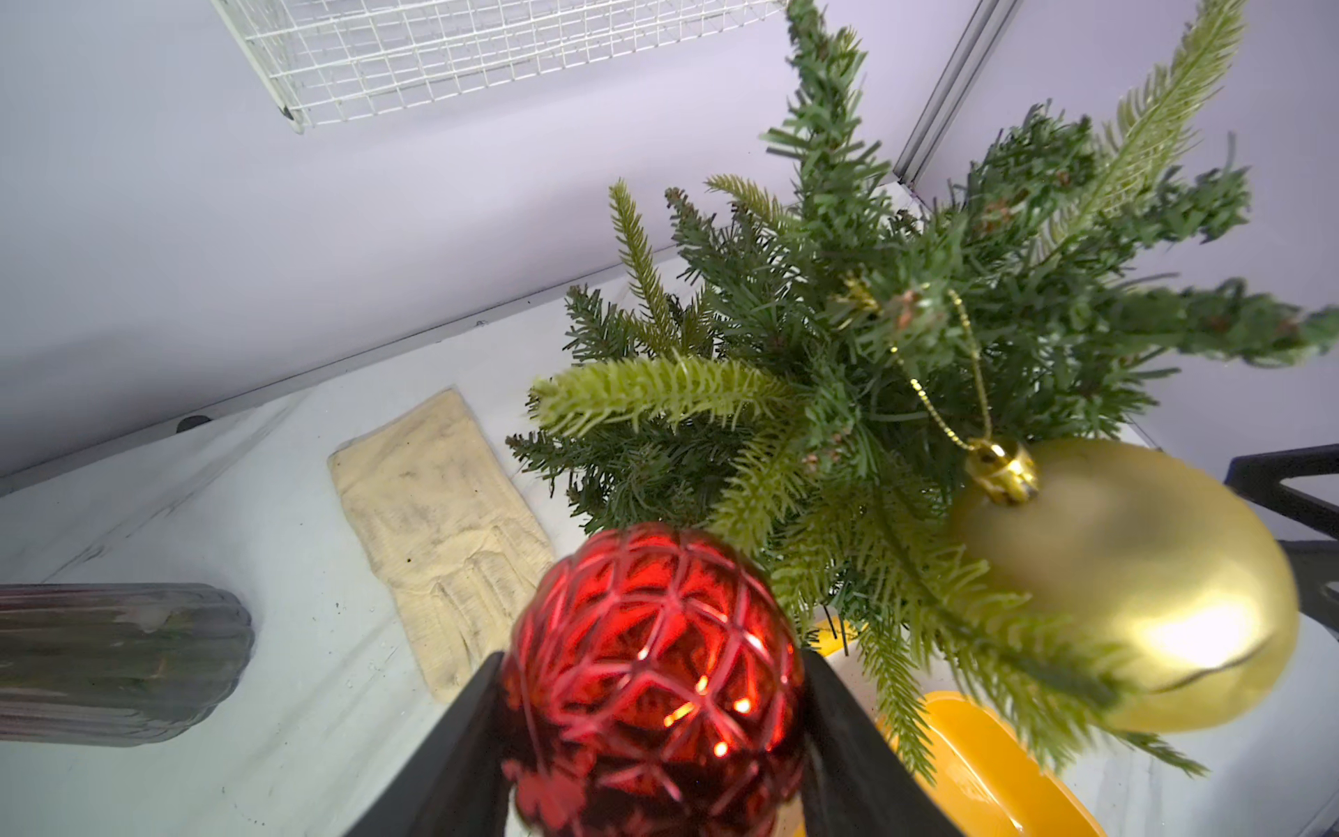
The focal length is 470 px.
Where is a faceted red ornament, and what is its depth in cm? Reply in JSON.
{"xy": [653, 675], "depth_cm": 6.8}
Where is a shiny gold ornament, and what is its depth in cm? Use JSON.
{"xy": [1132, 547], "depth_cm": 8.8}
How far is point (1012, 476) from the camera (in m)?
0.099
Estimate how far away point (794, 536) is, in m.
0.146
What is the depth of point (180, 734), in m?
0.359
